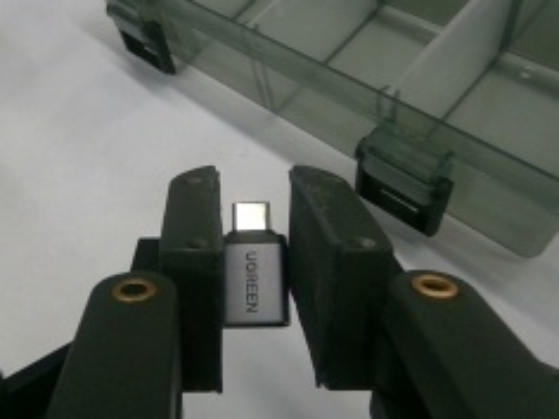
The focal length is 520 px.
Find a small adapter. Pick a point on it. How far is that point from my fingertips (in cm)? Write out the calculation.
Where the fingertips would meet: at (257, 252), depth ≈ 11.2 cm
Small adapter: at (254, 245), depth ≈ 9.1 cm
Forward = object depth − fingertip depth = 9.1 − 11.2 = -2.1 cm
Right of the fingertips ≈ -0.2 cm
Down from the fingertips ≈ -0.3 cm
Total distance = √(forward² + right² + down²) = √((-2.1)² + (-0.2)² + (-0.3)²) = 2.1 cm
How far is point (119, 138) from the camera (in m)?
0.200
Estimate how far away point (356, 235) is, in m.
0.077
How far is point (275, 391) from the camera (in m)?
0.141
